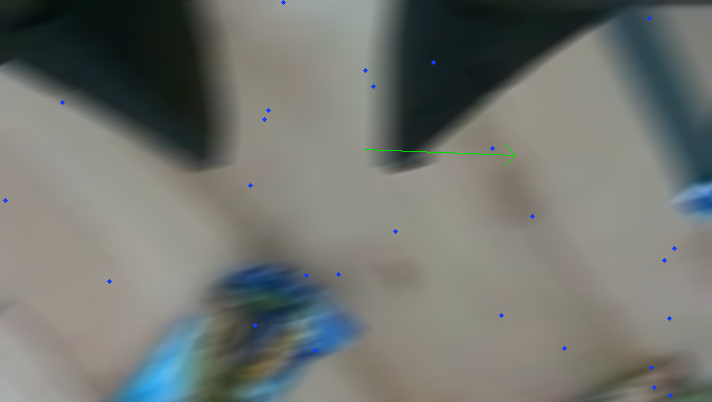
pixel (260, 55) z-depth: 27.9 centimetres
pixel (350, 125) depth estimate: 28.8 centimetres
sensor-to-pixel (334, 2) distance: 27.9 centimetres
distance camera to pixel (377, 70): 28.6 centimetres
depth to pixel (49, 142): 26.9 centimetres
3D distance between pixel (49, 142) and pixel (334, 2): 13.6 centimetres
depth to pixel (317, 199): 29.0 centimetres
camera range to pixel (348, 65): 28.4 centimetres
